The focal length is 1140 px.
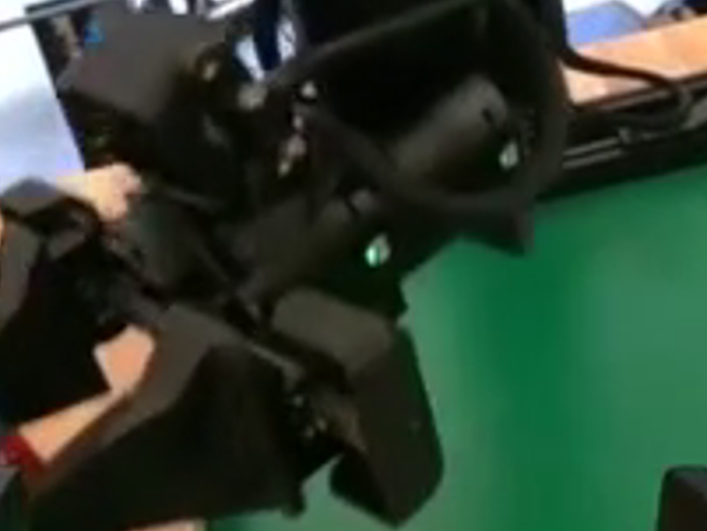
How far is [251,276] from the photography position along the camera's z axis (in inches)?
11.73

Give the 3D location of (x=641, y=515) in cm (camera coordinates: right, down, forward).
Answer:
(10.8, 9.5, 43.9)

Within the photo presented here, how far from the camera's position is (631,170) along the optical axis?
2.140ft

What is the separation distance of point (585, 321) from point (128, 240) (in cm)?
28.9

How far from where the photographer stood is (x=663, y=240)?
23.52 inches

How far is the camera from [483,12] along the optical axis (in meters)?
0.32

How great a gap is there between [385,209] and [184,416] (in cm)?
8.3

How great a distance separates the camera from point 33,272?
0.32 meters

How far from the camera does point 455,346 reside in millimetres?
553

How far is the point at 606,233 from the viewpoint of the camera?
0.61 metres

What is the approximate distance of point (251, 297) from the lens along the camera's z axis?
0.30m

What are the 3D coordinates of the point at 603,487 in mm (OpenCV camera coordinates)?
(96, 87, 455)

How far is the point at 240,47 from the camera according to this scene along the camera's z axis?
0.990ft

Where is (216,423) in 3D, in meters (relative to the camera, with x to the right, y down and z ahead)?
(-0.034, 0.039, 0.277)
